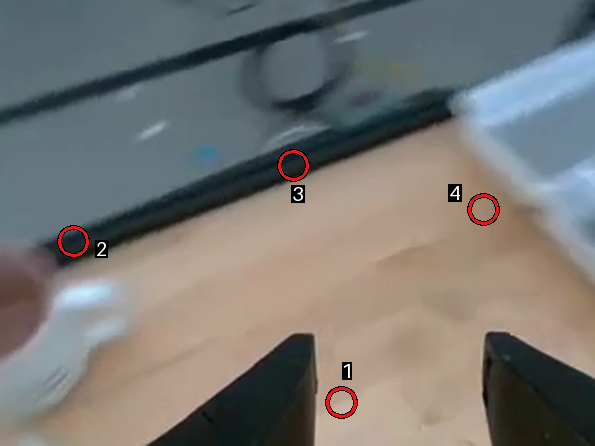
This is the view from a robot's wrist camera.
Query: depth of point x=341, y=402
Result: around 44.4 centimeters
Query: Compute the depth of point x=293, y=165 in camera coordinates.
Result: around 56.0 centimeters
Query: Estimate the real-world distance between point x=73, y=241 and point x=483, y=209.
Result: around 36.3 centimeters
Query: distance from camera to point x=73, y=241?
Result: around 50.6 centimeters
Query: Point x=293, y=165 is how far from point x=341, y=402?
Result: around 22.5 centimeters
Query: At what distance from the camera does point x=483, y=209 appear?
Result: around 54.9 centimeters
